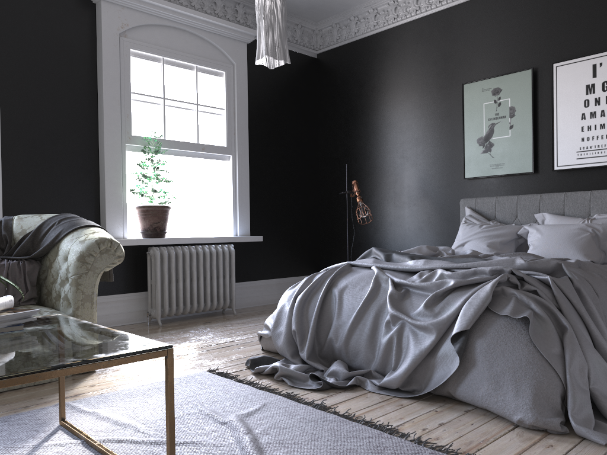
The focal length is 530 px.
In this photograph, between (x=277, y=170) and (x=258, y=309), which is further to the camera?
(x=277, y=170)

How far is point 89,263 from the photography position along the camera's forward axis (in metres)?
3.65

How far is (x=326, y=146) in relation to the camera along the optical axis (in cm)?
751

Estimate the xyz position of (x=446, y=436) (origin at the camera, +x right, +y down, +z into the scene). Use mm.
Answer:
(664, 920, 2438)

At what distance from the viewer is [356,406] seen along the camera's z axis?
2877 mm

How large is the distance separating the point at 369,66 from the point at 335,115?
2.71 ft

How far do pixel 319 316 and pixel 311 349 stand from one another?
0.27m

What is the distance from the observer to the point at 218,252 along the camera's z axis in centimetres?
599

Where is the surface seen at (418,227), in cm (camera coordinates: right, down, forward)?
(141, -13, 644)

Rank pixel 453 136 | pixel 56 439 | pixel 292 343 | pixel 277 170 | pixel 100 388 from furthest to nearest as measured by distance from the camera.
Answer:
pixel 277 170
pixel 453 136
pixel 292 343
pixel 100 388
pixel 56 439

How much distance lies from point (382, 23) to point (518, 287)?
4778mm

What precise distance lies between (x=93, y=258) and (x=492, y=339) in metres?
2.65

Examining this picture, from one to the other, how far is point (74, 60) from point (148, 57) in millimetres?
781

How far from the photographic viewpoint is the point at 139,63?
561 centimetres

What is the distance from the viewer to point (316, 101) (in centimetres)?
761

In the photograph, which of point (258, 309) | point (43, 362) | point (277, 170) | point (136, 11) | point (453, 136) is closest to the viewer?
point (43, 362)

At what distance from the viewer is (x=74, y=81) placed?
522 cm

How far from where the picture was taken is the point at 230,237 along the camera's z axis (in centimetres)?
617

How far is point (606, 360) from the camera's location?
2.88 m

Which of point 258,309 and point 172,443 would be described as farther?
point 258,309

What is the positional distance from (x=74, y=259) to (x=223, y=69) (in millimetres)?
3511

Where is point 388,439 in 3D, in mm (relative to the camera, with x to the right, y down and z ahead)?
(389, 920, 2401)
